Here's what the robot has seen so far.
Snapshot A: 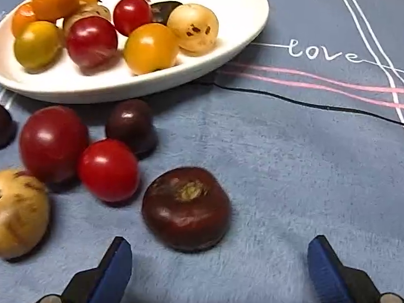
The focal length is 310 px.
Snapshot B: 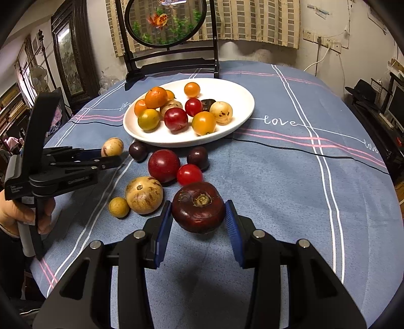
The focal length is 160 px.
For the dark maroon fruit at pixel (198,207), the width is 0.039 m.
